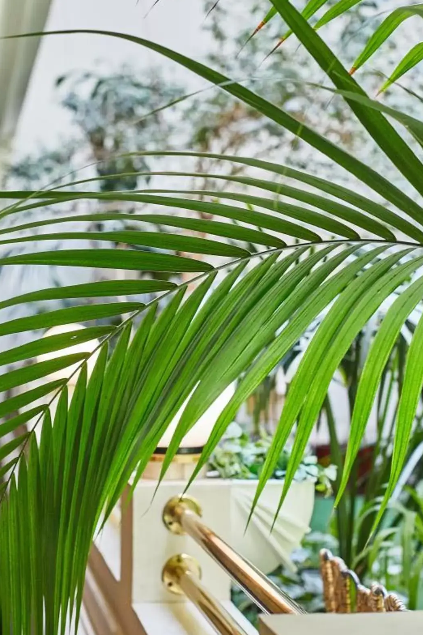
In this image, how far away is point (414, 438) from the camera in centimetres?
337

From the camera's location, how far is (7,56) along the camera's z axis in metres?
6.51

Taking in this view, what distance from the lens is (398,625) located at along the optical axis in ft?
3.35

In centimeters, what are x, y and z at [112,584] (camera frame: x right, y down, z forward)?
(-22, 59, 257)

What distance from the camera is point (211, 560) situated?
2.38 m

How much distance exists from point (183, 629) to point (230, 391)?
192 centimetres

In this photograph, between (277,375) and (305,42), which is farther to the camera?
(277,375)

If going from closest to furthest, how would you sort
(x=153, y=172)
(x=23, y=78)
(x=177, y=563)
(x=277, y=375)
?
1. (x=153, y=172)
2. (x=177, y=563)
3. (x=277, y=375)
4. (x=23, y=78)

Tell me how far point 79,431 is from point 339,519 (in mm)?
2491

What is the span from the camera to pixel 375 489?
3.35 m

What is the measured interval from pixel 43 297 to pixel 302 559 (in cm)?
298

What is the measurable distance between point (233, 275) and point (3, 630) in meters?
0.36

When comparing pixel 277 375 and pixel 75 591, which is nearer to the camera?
pixel 75 591

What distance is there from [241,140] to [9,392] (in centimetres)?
216

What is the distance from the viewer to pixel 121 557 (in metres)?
2.35

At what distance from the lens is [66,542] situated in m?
0.94

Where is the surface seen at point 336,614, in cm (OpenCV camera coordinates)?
(11, 26, 104)

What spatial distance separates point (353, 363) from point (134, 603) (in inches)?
49.5

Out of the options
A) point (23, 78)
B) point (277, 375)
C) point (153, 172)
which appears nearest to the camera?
point (153, 172)

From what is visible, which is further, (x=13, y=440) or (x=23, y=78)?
(x=23, y=78)

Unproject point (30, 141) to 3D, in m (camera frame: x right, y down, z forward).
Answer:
(-1.21, -1.17, 7.76)

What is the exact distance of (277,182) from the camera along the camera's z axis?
0.95 m

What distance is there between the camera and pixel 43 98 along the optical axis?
25.5 ft
